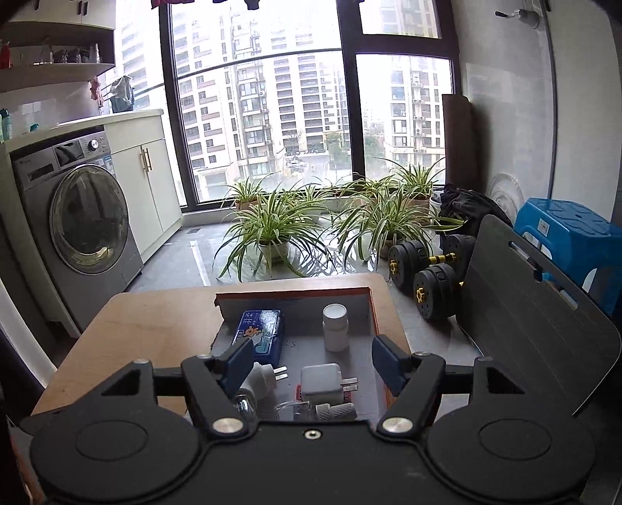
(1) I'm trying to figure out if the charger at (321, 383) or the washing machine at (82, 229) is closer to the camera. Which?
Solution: the charger
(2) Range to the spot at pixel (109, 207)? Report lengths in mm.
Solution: 1089mm
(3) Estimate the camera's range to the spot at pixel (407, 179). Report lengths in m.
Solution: 1.54m
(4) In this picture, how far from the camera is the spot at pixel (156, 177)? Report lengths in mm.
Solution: 1574mm
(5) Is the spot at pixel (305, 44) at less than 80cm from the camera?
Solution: no
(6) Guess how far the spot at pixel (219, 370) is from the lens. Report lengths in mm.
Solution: 98mm
